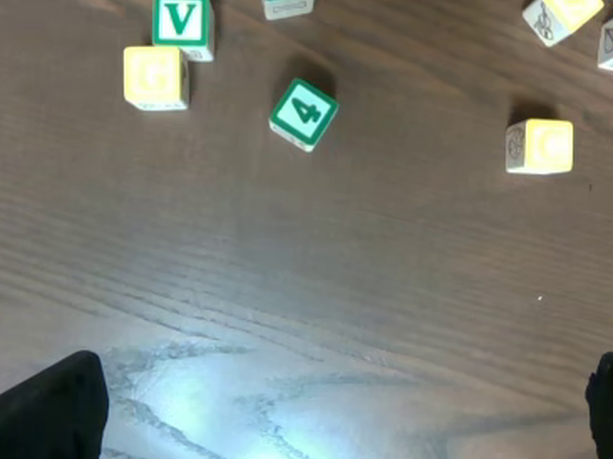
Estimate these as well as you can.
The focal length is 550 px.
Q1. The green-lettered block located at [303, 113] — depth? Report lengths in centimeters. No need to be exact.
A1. 31 cm

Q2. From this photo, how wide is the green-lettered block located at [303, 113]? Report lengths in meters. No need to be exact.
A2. 0.03 m

